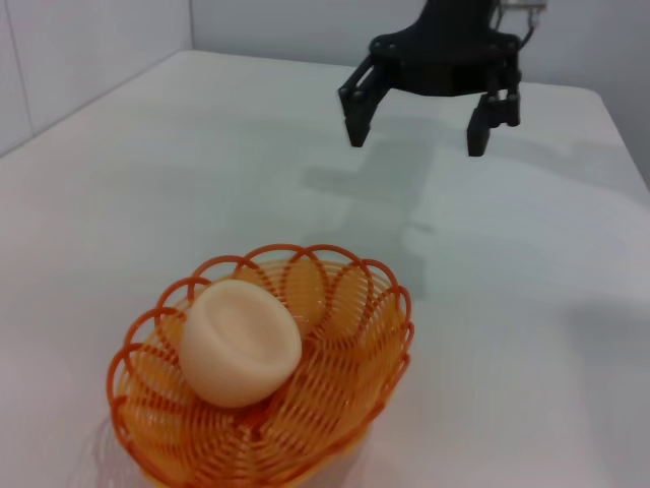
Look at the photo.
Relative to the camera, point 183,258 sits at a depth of 45 cm.
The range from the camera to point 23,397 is 33 cm.
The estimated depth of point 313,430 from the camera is 29 cm.
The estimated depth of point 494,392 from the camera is 35 cm.
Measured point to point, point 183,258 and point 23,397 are 15 cm apart.
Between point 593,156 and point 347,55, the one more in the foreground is point 593,156.
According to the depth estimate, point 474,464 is 30 cm from the camera.
